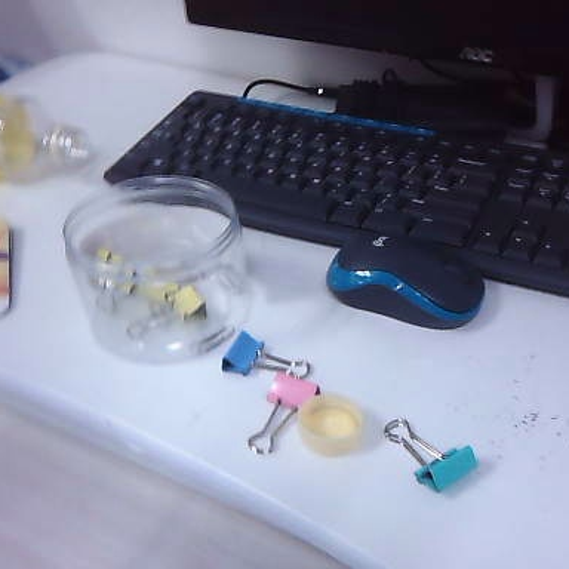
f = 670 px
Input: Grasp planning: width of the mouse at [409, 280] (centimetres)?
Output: approx. 4.9 centimetres
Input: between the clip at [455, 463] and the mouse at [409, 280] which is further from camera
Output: the mouse
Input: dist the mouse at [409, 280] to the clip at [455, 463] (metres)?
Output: approx. 0.123 metres
